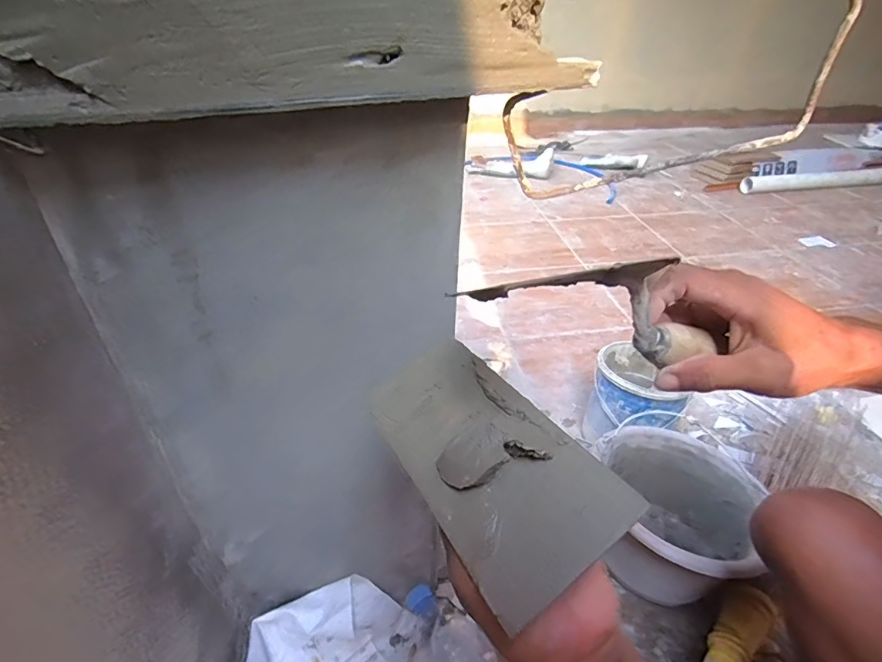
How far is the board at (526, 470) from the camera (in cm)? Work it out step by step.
Edge pixels: (398, 373), (582, 574)
Real span ≈ 15.0 cm
Apparent span = √((582 - 398)² + (574 - 373)²) = 273 px
Focal length ≈ 470 px
Distance from the camera = focal length × real span / apparent span = 470 × 15.0 / 273 = 25.8 cm
